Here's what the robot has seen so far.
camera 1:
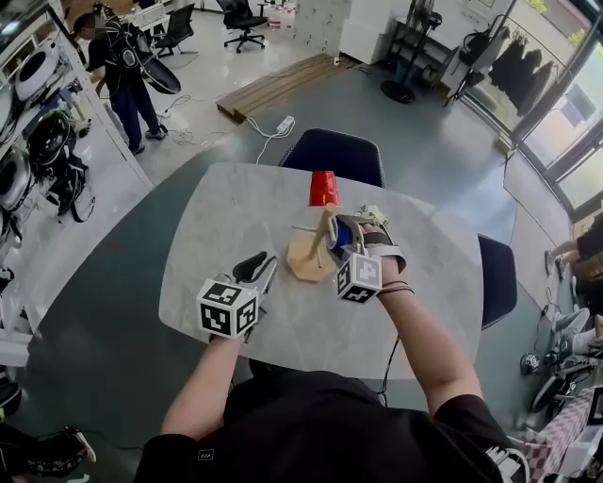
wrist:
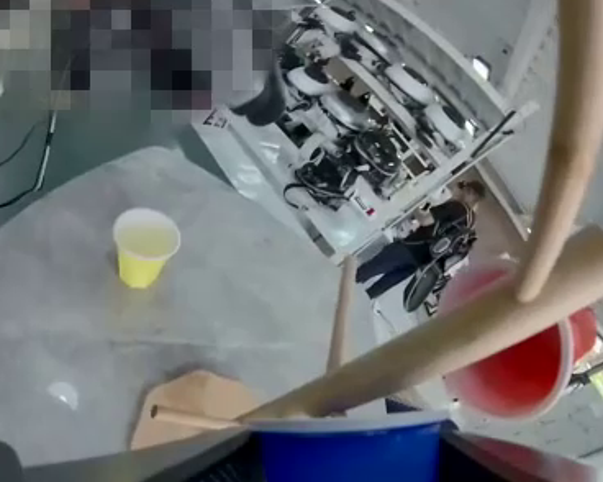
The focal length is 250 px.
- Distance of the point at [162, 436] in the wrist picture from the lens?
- 18.4 cm.
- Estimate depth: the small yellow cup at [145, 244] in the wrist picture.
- 29.7 cm.
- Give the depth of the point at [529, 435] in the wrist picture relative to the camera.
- 139.3 cm.
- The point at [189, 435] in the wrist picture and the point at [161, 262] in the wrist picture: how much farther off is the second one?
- 7.4 cm.
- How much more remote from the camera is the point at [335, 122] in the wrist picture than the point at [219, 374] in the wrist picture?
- 114.6 cm.
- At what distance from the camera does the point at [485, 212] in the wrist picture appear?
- 446.0 cm.
